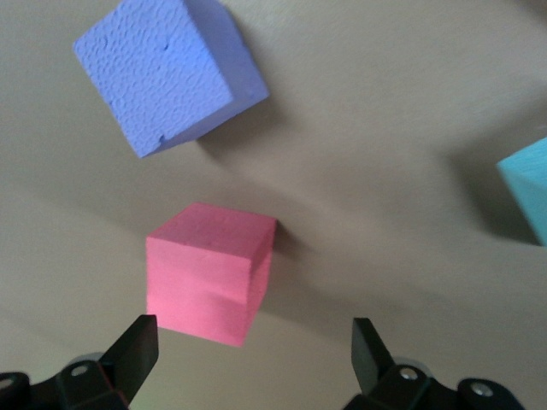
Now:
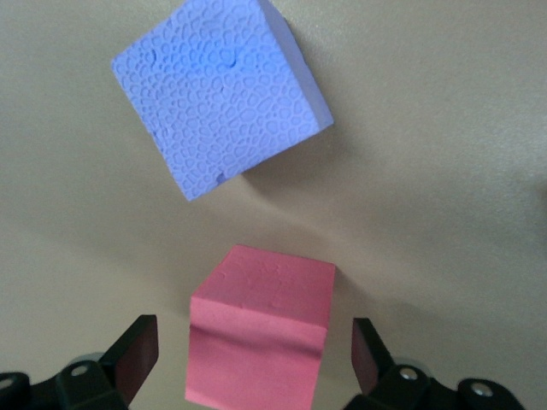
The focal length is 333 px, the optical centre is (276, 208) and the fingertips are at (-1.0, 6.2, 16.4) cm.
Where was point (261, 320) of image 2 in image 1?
[201, 254]
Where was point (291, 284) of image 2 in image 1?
[232, 230]
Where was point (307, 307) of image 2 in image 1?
[239, 246]
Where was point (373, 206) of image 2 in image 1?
[306, 168]
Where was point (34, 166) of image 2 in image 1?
[22, 136]
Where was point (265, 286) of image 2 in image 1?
[210, 231]
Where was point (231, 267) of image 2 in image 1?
[185, 218]
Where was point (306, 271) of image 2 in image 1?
[249, 222]
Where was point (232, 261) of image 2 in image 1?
[187, 214]
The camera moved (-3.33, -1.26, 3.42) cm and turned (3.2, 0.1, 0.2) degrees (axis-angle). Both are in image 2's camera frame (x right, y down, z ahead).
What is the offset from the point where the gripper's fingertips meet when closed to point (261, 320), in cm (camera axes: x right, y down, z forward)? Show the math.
Match in image 1: (201, 254)
Lens distortion: small
With the camera's turn undone = (201, 254) rotated by (-3.2, -0.1, -0.2) degrees = (200, 273)
Disparity in x = 200 − 261 = -61 px
Pixels from centre = 200 − 276 = -76 px
Depth = (focal length × move right − pixels from centre × move ahead) / disparity = (333 × (-3.33) − (-76) × 3.42) / (-61) = (-1108.89 − (-259.92)) / (-61) = -848.97 / (-61) = 13.9 cm
Right of the camera = (x − centre x) × depth / focal length = (261 − 276) × 13.9 / 333 = -0.6 cm
Down from the camera = (y − centre y) × depth / focal length = (320 − 208) × 13.9 / 333 = 4.7 cm
From the fingertips = (right, down, depth) − fingertips = (-0.6, 4.7, 13.9) − (-1.0, 6.2, 16.4) = (0.4, -1.5, -2.5) cm
Between the fingers? maybe
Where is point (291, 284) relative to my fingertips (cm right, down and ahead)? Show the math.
Match in image 1: (232, 230)
Lens distortion: small
With the camera's turn undone = (232, 230) rotated by (-3.2, -0.1, -0.2) degrees = (231, 249)
Disparity in x = 231 − 291 = -60 px
Pixels from centre = 231 − 276 = -45 px
Depth = (focal length × move right − pixels from centre × move ahead) / disparity = (333 × (-3.33) − (-45) × 3.42) / (-60) = (-1108.89 − (-153.9)) / (-60) = -954.99 / (-60) = 15.9 cm
Right of the camera = (x − centre x) × depth / focal length = (291 − 276) × 15.9 / 333 = 0.7 cm
Down from the camera = (y − centre y) × depth / focal length = (284 − 208) × 15.9 / 333 = 3.6 cm
From the fingertips = (right, down, depth) − fingertips = (0.7, 3.6, 15.9) − (-1.0, 6.2, 16.4) = (1.7, -2.6, -0.5) cm
Between the fingers? no
